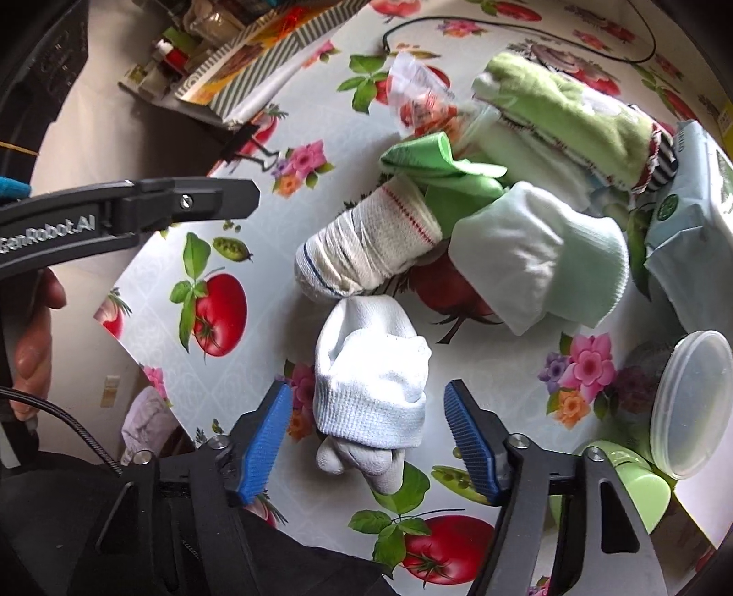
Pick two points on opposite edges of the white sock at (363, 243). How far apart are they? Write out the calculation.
Real span ≈ 4.0 cm
Endpoints: (342, 214), (388, 278)
Apparent span = sqrt((388 - 342)^2 + (278 - 214)^2) = 79 px
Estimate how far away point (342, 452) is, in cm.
12.0
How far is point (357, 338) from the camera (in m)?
0.129
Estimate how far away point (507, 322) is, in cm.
12.7
